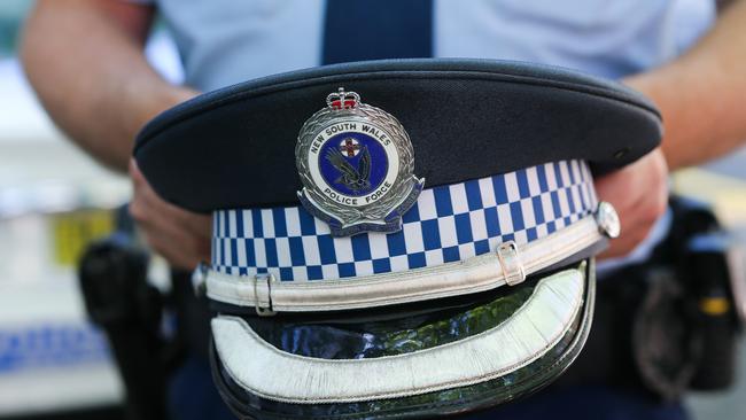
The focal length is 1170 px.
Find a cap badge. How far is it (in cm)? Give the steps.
Location: (356, 166)
Edges: (329, 94), (379, 231)
Size in pixels = √((379 - 329)² + (231 - 94)²) = 146 px
True size ≈ 6.4 cm
Distance from the camera = focal length · true size / size in pixels = 1170 · 6.4 / 146 = 51.3 cm
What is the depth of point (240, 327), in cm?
54.7
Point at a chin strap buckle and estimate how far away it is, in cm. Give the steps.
Location: (511, 263)
Edges: (504, 242), (517, 284)
Size in pixels = √((517 - 504)² + (284 - 242)²) = 44 px
True size ≈ 1.9 cm
Distance from the camera = focal length · true size / size in pixels = 1170 · 1.9 / 44 = 50.5 cm
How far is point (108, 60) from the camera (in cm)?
69.6
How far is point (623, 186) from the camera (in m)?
0.599
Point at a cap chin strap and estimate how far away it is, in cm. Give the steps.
Location: (409, 281)
Edges: (212, 298), (605, 240)
Size in pixels = √((605 - 212)² + (298 - 240)²) = 397 px
True size ≈ 17.8 cm
Distance from the camera = focal length · true size / size in pixels = 1170 · 17.8 / 397 = 52.5 cm
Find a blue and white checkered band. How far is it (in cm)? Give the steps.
Location: (419, 236)
Edges: (212, 261), (595, 195)
Size in pixels = √((595 - 212)² + (261 - 195)²) = 389 px
True size ≈ 17.7 cm
Distance from the camera = focal length · true size / size in pixels = 1170 · 17.7 / 389 = 53.2 cm
